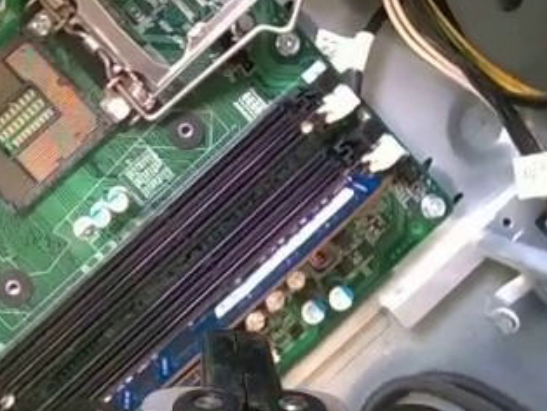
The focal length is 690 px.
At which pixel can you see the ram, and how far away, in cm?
(265, 260), 21.1 cm

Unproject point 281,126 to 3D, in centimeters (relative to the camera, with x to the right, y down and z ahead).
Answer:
(0.2, -2.5, 21.8)

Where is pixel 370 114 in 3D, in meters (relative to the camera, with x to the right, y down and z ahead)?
(0.030, -0.029, 0.221)

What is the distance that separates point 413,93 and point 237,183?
0.232 feet

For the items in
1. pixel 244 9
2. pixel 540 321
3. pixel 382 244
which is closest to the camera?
pixel 244 9

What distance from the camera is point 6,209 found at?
0.212m

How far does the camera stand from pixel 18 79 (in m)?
0.204

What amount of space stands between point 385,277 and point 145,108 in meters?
0.103

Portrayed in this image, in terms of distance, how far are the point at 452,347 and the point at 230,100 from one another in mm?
121

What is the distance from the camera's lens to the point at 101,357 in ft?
0.714

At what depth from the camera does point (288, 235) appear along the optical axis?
0.705 ft

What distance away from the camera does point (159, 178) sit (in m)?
0.219

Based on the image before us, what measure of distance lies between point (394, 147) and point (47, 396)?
133 mm

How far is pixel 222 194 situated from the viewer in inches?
8.56

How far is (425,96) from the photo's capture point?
0.792 feet

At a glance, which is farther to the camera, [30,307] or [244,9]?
[30,307]

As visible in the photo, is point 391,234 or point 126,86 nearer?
point 126,86

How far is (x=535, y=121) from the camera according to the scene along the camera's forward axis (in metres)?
0.241
